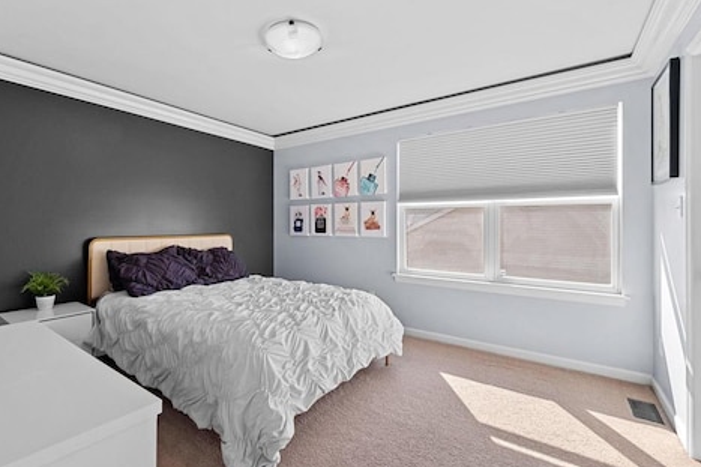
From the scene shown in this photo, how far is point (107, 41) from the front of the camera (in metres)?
2.25

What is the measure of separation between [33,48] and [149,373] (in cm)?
241

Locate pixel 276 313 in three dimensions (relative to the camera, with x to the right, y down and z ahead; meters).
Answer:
(-0.53, 0.55, 2.62)

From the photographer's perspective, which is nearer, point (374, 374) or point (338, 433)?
point (338, 433)

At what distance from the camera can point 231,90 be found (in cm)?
323

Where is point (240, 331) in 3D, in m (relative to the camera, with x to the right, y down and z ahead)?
(-0.65, 0.56, 2.16)

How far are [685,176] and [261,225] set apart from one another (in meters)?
4.04

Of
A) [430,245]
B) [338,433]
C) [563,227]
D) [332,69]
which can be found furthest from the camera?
[430,245]

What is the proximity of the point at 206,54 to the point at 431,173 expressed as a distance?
244cm

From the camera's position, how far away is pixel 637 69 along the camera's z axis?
2987mm

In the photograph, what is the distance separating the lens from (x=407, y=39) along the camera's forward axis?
2.48m

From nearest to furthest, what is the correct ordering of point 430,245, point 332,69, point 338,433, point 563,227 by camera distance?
1. point 338,433
2. point 332,69
3. point 563,227
4. point 430,245

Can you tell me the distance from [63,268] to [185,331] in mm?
1556

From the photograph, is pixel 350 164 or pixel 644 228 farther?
pixel 350 164

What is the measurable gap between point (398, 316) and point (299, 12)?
3134mm

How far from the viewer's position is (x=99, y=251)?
10.2 ft

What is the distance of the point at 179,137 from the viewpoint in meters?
3.82

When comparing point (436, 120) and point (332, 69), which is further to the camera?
point (436, 120)

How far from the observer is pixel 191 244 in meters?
3.91

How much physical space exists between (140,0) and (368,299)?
258cm

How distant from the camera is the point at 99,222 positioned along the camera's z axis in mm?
3148

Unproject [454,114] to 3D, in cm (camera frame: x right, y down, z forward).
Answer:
(99, -119, 378)

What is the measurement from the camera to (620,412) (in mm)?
2761
